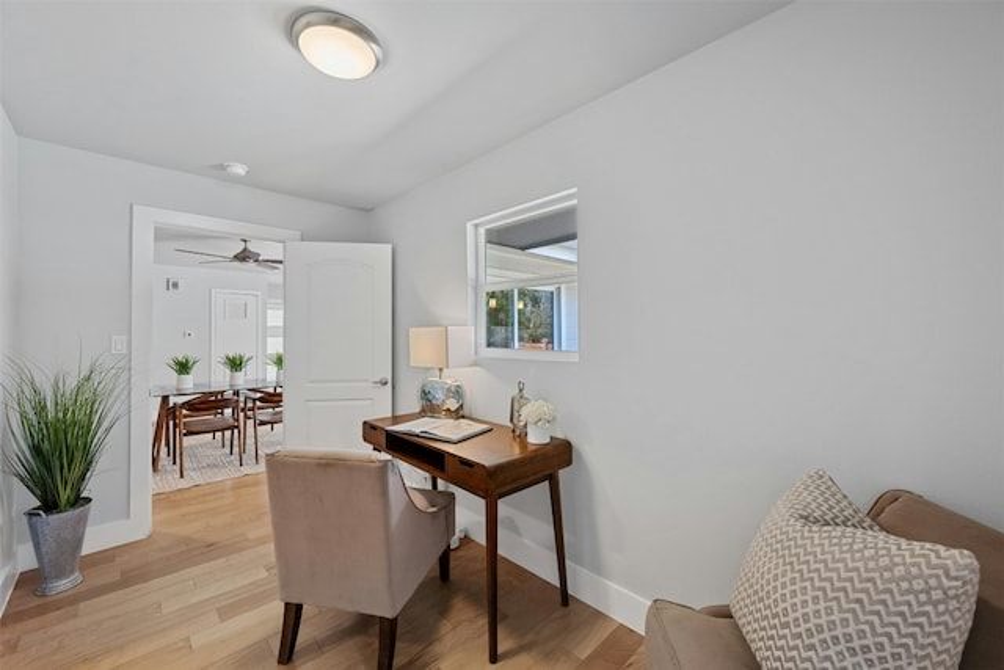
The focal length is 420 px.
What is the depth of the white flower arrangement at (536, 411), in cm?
193.1
